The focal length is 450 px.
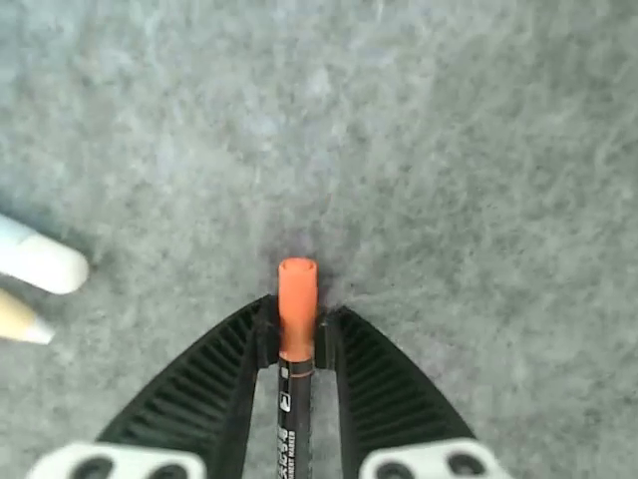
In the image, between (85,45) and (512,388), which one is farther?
(512,388)

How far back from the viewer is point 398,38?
0.098 meters

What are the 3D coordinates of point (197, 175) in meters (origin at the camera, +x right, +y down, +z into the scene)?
(-0.032, -0.016, 0.108)

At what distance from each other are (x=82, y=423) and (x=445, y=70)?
14.4 cm

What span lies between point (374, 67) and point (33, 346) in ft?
0.391

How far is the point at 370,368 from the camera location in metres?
0.101

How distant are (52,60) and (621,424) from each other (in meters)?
0.185

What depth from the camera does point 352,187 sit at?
110 millimetres

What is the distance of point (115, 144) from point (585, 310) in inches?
5.06

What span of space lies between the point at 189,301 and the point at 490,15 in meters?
0.100

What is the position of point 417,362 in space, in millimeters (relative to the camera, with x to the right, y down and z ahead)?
(25, 35, 130)

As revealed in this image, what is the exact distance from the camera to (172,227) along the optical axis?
0.113 meters

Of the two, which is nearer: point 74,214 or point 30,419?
point 74,214

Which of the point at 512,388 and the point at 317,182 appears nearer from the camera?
the point at 317,182

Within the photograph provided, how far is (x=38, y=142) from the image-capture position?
105 millimetres

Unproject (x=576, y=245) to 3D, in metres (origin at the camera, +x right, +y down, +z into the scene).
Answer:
(0.064, 0.001, 0.116)

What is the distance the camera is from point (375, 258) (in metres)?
0.117

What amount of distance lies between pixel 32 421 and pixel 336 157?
124 millimetres

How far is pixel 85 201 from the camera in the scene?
11.0cm

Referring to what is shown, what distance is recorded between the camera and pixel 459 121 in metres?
0.104

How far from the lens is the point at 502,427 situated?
0.461 ft
